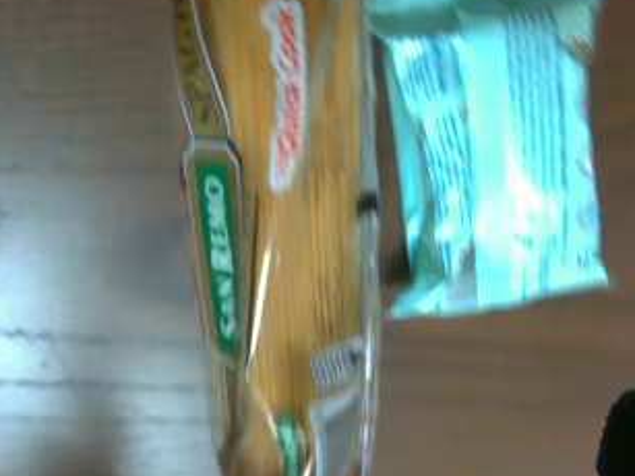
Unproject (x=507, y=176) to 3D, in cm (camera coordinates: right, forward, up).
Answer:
(6.4, 23.7, 2.1)

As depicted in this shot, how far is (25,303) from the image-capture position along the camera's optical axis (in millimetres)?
255

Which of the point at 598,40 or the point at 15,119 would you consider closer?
the point at 15,119

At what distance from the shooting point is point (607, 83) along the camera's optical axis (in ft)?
0.869

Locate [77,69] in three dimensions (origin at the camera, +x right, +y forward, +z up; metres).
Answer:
(-0.086, 0.230, 0.060)

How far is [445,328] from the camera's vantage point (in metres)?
0.288

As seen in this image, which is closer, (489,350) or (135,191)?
(135,191)

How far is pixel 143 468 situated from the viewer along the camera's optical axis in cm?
28.8

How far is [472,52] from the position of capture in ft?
0.735

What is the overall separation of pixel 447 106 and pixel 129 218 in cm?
12.3

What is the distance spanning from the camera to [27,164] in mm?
237

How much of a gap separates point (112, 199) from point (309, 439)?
0.113 metres

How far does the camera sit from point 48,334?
260mm

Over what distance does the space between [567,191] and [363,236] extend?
76mm

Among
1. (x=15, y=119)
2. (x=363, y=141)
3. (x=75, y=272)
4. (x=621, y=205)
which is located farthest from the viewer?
(x=621, y=205)

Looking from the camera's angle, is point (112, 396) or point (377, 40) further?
point (112, 396)

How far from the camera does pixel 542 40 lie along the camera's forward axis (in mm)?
226

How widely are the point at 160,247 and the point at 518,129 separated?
0.446 ft

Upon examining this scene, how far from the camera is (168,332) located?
10.56 inches

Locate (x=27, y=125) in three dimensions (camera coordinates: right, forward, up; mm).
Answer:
(-106, 233, 41)

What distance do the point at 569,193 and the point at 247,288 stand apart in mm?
117

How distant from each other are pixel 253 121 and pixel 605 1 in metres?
0.152

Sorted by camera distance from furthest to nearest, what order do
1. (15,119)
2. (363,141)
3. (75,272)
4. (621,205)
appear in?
1. (621,205)
2. (75,272)
3. (15,119)
4. (363,141)
